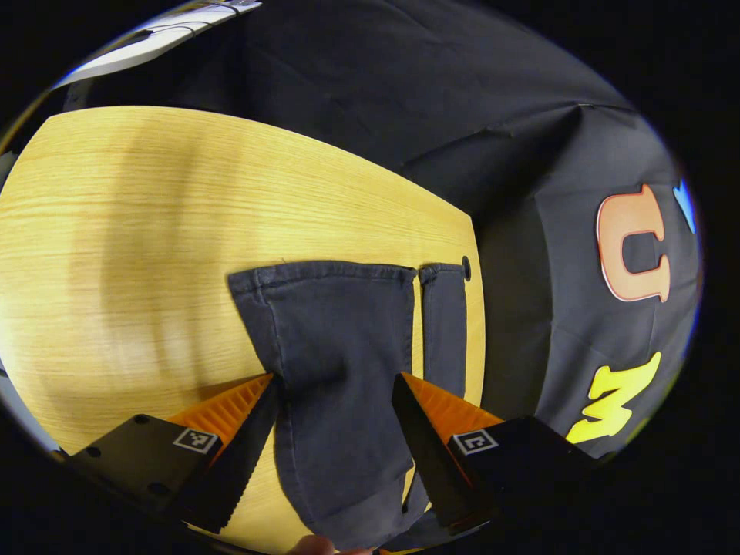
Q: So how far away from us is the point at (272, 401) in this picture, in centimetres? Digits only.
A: 11.8
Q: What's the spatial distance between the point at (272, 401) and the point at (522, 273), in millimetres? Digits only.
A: 597
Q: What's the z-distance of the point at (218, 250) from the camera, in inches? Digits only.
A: 5.0
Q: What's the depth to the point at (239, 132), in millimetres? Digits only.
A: 139
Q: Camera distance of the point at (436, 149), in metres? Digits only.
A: 0.577
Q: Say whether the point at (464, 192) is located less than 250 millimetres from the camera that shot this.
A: no
